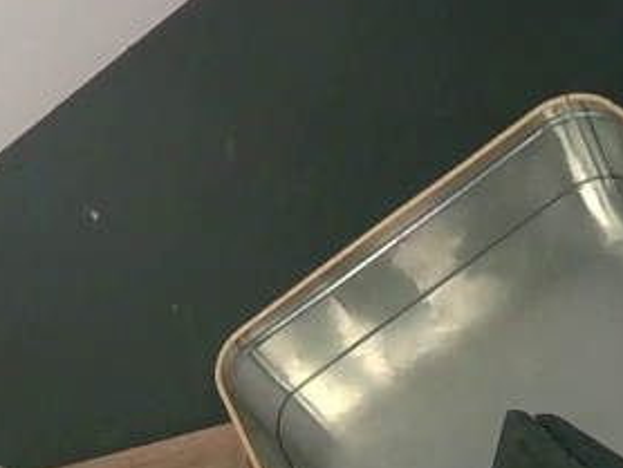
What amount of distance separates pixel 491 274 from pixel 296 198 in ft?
0.40

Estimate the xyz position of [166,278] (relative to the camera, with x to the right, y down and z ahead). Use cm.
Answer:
(-7.9, 2.4, 47.7)

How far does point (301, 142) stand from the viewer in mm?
492

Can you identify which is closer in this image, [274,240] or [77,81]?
[274,240]

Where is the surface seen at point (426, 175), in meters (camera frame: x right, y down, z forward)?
(0.054, -0.029, 0.437)

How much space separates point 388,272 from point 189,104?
0.24 meters

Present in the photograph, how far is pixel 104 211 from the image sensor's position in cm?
53.8

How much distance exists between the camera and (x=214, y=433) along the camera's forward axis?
1.221 ft

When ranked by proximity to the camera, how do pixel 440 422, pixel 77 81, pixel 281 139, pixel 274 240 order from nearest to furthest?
pixel 440 422 < pixel 274 240 < pixel 281 139 < pixel 77 81

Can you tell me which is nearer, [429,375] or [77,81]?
[429,375]

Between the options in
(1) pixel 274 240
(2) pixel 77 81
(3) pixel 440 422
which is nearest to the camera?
(3) pixel 440 422

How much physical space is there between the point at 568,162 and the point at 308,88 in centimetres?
19.0

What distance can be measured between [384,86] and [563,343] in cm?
18.8

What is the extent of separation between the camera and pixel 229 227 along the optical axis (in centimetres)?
47.8

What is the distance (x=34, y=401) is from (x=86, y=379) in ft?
0.12

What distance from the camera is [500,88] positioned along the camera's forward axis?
450mm

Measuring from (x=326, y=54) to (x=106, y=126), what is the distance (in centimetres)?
16.9

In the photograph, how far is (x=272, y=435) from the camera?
36.9cm

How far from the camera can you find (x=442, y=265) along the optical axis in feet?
1.25

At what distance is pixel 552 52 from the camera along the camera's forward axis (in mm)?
451

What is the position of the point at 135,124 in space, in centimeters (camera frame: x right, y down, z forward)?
(-11.9, -7.4, 58.3)

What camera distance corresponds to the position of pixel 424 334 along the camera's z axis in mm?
383

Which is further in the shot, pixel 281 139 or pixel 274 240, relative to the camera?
pixel 281 139
